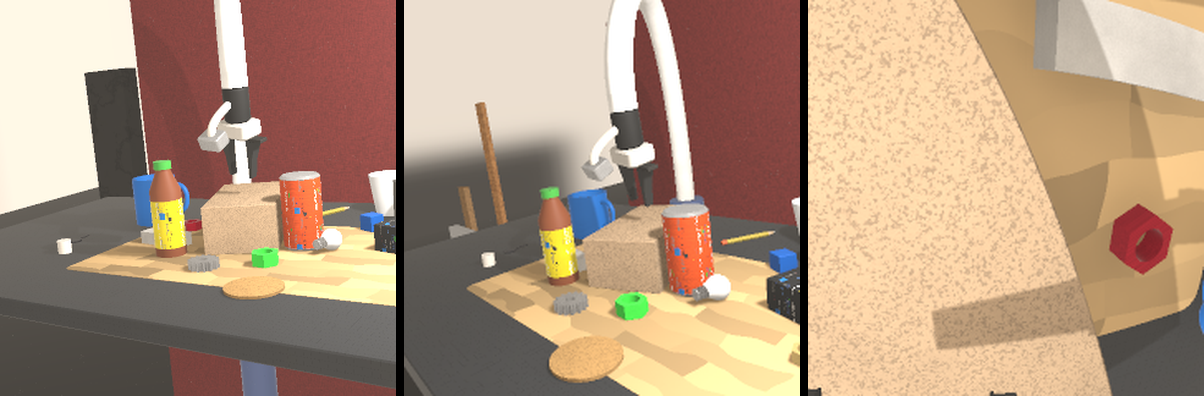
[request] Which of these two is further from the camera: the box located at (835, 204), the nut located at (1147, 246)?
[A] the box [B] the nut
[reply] [B] the nut
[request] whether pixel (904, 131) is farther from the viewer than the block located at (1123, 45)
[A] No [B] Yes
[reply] [A] No
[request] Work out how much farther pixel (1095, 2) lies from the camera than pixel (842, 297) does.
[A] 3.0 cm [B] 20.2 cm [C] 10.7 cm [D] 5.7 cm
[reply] [D] 5.7 cm
